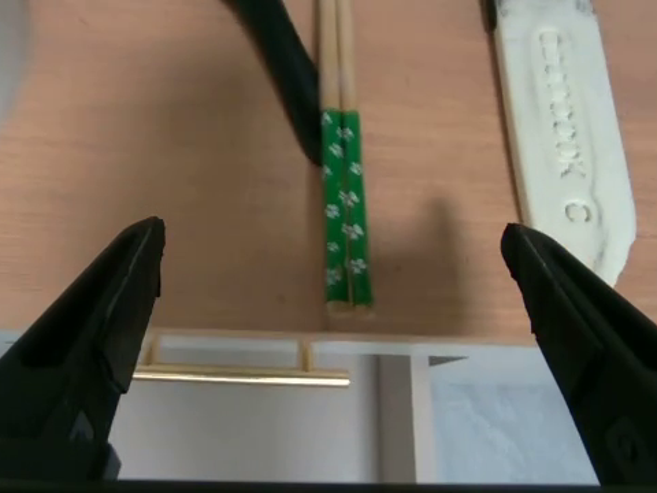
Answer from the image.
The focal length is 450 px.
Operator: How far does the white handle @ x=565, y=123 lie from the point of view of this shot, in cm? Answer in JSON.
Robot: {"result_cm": 19}
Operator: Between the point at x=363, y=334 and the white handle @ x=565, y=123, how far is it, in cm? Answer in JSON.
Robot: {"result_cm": 12}
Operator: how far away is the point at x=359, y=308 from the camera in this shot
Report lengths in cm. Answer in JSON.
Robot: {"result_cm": 15}
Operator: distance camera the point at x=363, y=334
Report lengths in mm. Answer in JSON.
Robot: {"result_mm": 165}
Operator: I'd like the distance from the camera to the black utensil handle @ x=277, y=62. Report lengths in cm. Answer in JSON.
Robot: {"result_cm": 19}
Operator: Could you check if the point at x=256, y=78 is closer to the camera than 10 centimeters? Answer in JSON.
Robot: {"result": false}
